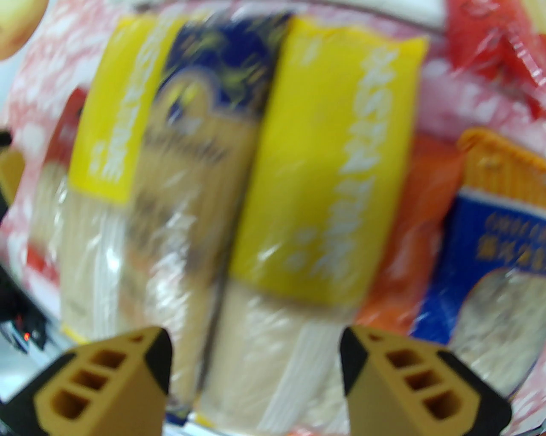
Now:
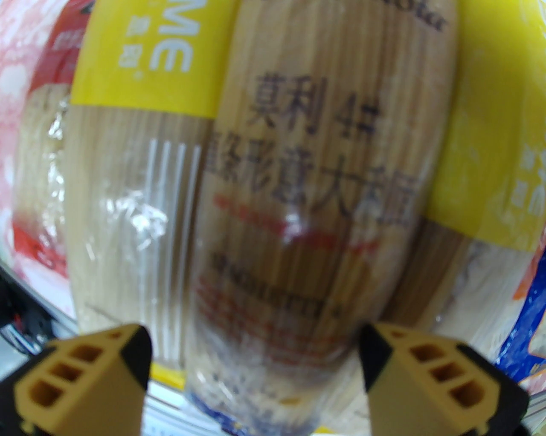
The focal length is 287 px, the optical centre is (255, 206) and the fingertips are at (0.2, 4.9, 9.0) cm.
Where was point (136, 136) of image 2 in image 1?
[97, 212]
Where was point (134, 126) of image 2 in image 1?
[96, 206]
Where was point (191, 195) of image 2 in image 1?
[120, 249]
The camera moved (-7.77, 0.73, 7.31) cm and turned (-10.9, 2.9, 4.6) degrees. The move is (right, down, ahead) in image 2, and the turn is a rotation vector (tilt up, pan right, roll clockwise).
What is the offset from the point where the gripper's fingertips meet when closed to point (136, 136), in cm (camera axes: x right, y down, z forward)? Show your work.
Same point in image 1: (97, 212)
Lens distortion: too large to triangulate
Depth by eye ≈ 10.0 cm
Right of the camera ≈ -4.6 cm
Down from the camera ≈ -2.7 cm
Offset = (right, down, depth) − fingertips = (-4.6, -2.7, 10.0) − (0.2, 4.9, 9.0) = (-4.8, -7.6, 1.0) cm
Between the fingers? no
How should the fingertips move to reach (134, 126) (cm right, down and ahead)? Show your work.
Same point in image 1: (96, 206)
Lens distortion: too large to triangulate
Depth by eye ≈ 9.9 cm
Right of the camera ≈ -4.7 cm
Down from the camera ≈ -3.1 cm
Offset = (right, down, depth) − fingertips = (-4.7, -3.1, 9.9) − (0.2, 4.9, 9.0) = (-4.9, -8.0, 0.9) cm
Between the fingers? no
